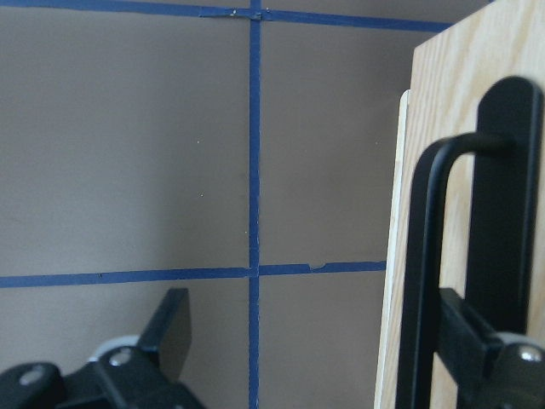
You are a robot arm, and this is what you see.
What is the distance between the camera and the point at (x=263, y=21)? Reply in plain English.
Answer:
The camera is 36.3 centimetres from the point at (x=263, y=21).
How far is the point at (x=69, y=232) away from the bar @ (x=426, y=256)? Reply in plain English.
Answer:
I'd say 32.1 centimetres.
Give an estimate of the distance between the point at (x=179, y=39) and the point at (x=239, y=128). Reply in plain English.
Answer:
Close to 9.3 centimetres.
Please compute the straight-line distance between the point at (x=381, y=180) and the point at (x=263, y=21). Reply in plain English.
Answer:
I'd say 18.6 centimetres.
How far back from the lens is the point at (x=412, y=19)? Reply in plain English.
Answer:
Roughly 38.5 centimetres.
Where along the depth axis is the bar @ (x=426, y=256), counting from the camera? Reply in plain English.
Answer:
Estimated at 13.3 centimetres.
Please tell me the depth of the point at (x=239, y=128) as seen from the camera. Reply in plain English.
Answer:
36.8 centimetres.
